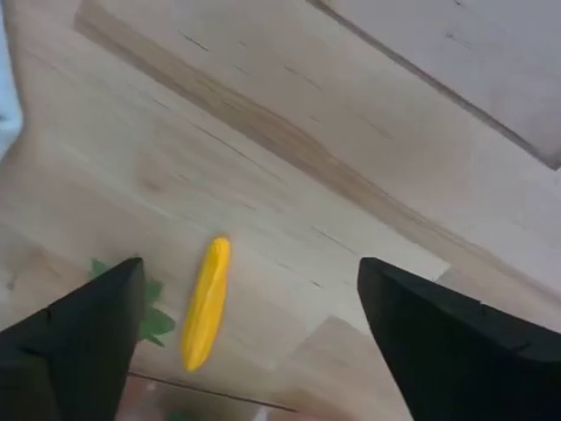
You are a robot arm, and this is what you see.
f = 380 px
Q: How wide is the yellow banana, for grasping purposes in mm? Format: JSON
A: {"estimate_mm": 13}
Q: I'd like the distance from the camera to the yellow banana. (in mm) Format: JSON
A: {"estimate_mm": 152}
